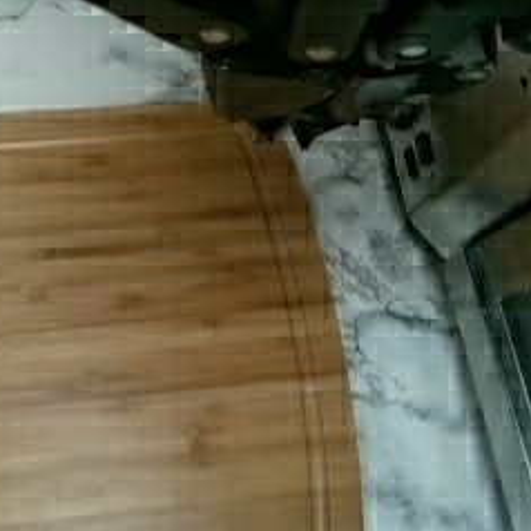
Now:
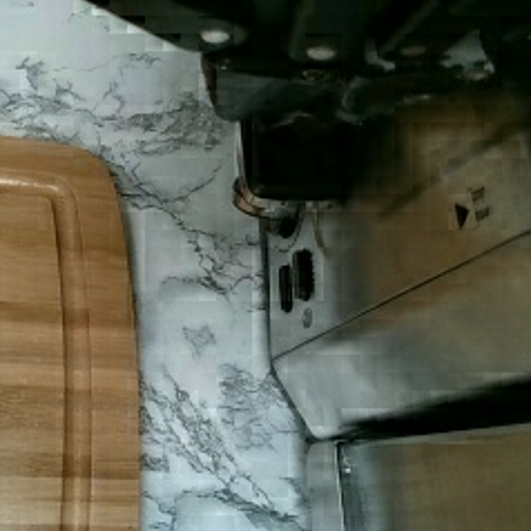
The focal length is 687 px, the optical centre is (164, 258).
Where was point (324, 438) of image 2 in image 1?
[451, 256]
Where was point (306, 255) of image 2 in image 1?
[424, 136]
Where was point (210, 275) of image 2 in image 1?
[347, 172]
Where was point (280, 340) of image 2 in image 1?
[411, 200]
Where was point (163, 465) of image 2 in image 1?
[342, 300]
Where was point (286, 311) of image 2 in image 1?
[414, 177]
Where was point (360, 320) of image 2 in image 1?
[467, 164]
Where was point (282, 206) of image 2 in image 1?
[402, 110]
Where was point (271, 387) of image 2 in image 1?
[404, 240]
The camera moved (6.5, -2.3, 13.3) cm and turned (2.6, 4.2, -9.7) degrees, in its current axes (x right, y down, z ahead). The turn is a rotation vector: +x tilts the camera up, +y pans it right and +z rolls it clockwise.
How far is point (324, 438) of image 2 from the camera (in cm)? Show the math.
Match in image 1: (451, 256)
Lens distortion: small
With the camera's turn undone = (451, 256) rotated by (-2.6, -4.2, 9.7) degrees = (388, 330)
Parallax in y = 330 - 438 = -108 px
Pixels from centre = 330 - 258 = 72 px
Depth = (focal length × move down - pixels from centre × move ahead) / parallax = (687 × (-2.3) - 72 × 13.3) / (-108) = (-1580.1 - 957.6) / (-108) = -2537.7 / (-108) = 23.5 cm
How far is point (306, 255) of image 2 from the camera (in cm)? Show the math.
Match in image 1: (424, 136)
Lens distortion: small
With the camera's turn undone = (424, 136) rotated by (-2.6, -4.2, 9.7) degrees = (380, 210)
Parallax in x = 380 - 306 = 74 px
Pixels from centre = 380 - 164 = 216 px
Depth = (focal length × move right - pixels from centre × move ahead) / parallax = (687 × 6.5 - 216 × 13.3) / 74 = (4465.5 - 2872.8) / 74 = 1592.7 / 74 = 21.5 cm
